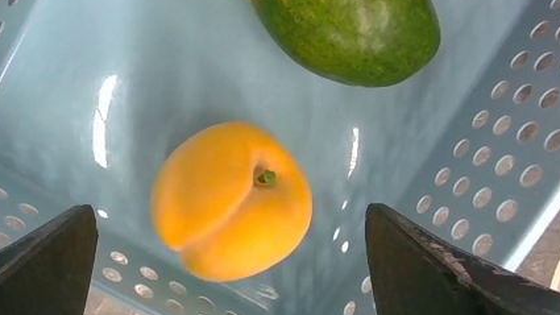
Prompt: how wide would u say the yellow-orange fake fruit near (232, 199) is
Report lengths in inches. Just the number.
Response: 2.2

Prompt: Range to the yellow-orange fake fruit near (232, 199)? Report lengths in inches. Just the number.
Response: 7.3

